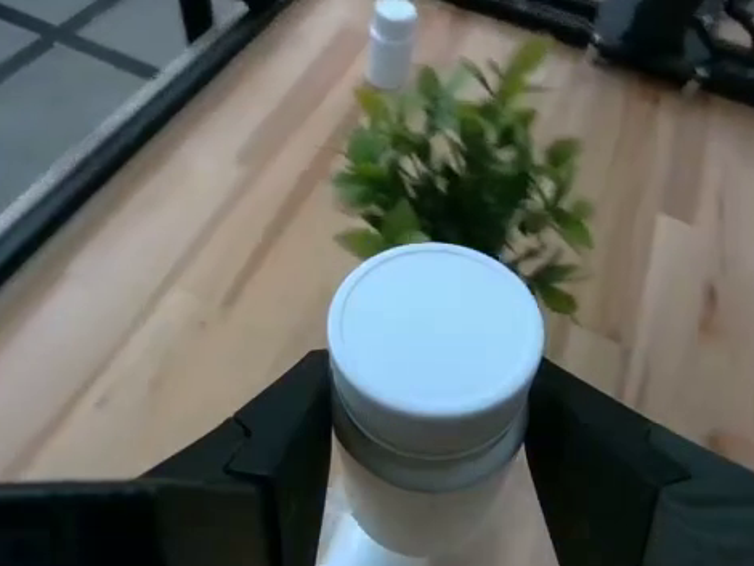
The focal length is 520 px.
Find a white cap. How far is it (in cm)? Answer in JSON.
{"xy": [435, 321], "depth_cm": 8.6}
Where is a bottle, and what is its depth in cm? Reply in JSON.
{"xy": [392, 29], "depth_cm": 44.0}
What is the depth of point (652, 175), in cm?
46.4
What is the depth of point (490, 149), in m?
0.27
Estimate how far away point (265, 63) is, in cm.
48.7
